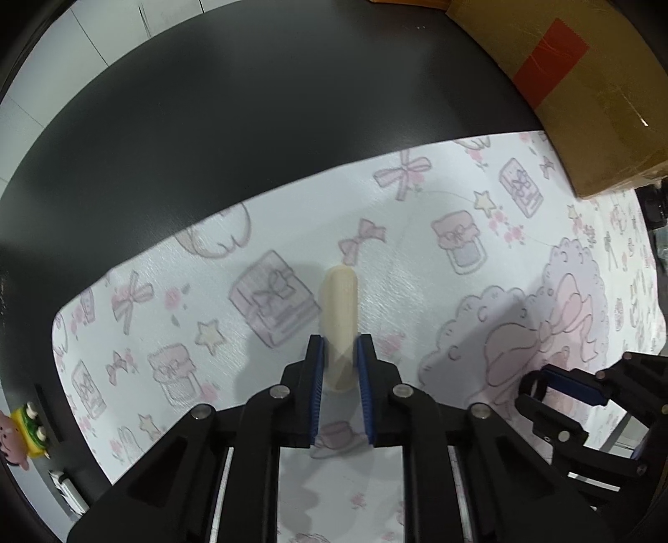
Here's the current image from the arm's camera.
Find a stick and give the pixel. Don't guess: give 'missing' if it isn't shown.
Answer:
(340, 310)
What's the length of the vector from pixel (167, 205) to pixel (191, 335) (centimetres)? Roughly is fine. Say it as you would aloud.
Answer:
eight centimetres
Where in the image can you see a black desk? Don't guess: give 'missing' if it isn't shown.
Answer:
(249, 125)
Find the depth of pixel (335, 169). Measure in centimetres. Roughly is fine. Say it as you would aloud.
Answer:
fourteen centimetres
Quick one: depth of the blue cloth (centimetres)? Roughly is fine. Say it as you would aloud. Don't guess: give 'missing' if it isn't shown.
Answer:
missing
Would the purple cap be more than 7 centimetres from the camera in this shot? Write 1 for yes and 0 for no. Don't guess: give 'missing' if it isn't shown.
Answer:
missing
